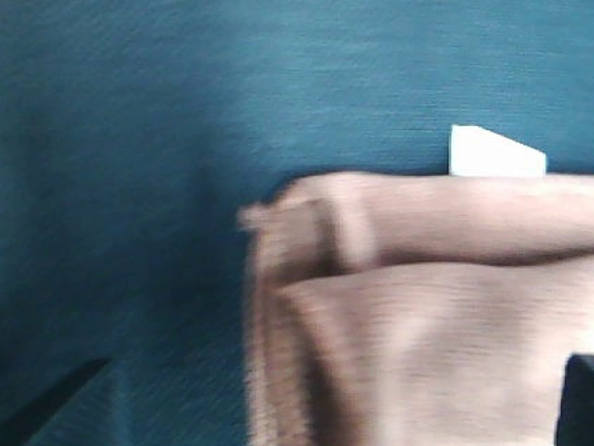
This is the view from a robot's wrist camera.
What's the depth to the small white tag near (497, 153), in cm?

The camera sees the small white tag near (497, 153) at a depth of 18.8 centimetres.

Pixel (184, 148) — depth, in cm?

Pixel (184, 148) sits 15.5 centimetres from the camera.

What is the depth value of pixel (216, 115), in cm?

Pixel (216, 115) appears at a camera distance of 15.8 centimetres.

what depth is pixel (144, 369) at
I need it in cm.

Pixel (144, 369) is at a depth of 15.1 centimetres.

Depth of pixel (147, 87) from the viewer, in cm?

The camera depth at pixel (147, 87) is 15.3 centimetres.

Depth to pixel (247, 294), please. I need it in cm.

The image puts pixel (247, 294) at a depth of 16.1 centimetres.

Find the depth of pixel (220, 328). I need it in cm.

Pixel (220, 328) has a depth from the camera of 15.8 centimetres.

